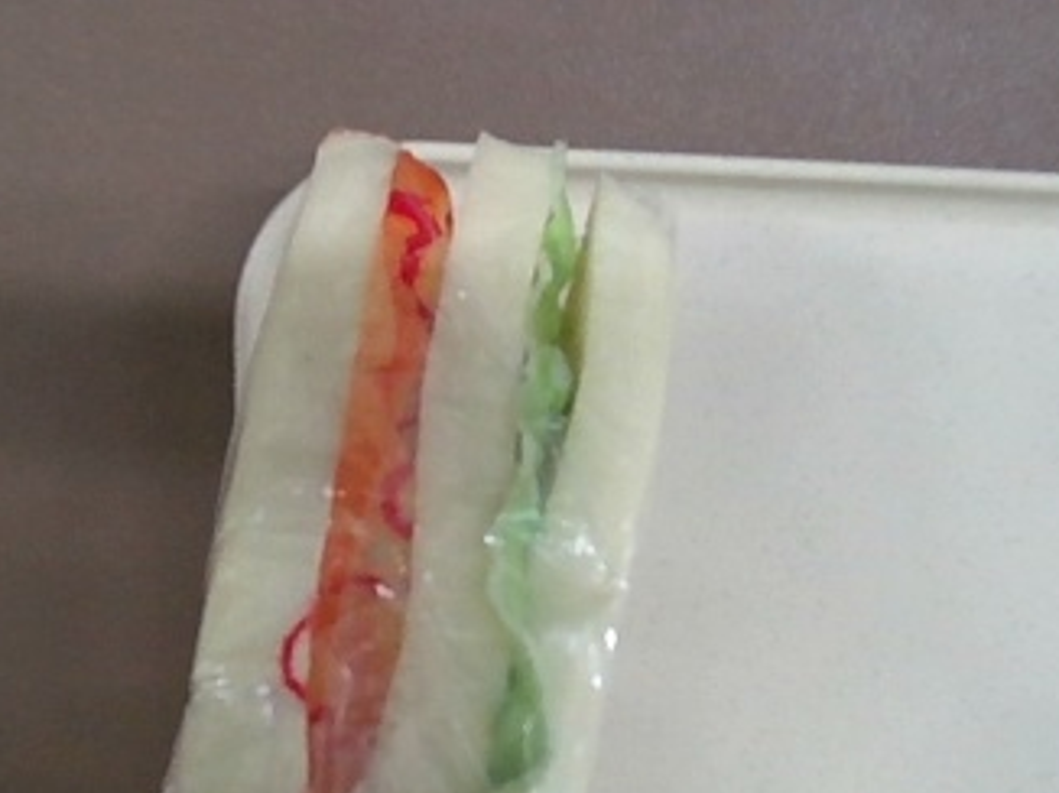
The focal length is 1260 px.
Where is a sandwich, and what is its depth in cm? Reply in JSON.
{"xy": [453, 391], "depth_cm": 14.5}
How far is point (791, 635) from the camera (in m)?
0.259
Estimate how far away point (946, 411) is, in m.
0.250
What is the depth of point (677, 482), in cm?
25.3
